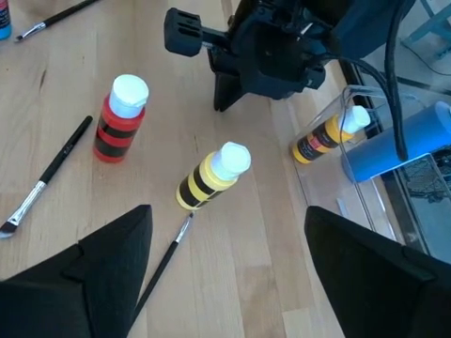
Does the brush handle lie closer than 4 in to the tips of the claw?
No
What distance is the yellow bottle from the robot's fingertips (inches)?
Approx. 11.5 in
